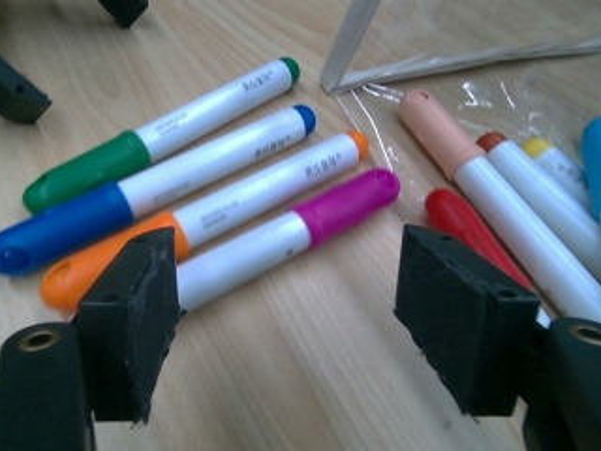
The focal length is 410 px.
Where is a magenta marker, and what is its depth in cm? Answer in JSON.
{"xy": [213, 273], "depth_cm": 13.0}
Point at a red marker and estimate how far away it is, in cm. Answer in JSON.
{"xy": [455, 220], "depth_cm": 14.8}
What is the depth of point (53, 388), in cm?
5.5
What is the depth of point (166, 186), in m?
0.15
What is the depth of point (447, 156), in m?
0.17
